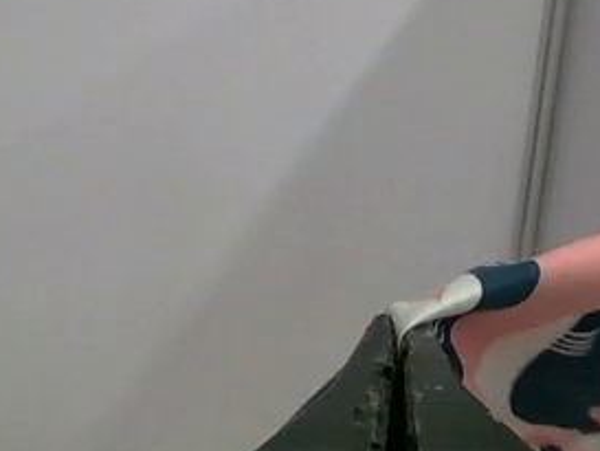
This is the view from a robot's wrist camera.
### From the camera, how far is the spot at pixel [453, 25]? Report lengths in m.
1.076 m.

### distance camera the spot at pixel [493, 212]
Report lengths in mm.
1221 mm.

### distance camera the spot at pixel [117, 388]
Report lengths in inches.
38.3 in.

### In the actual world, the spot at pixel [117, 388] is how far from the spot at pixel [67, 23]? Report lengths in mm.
400 mm.

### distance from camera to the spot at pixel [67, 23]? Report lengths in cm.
82.2 cm.

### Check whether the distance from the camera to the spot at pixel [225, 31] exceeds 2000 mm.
No.

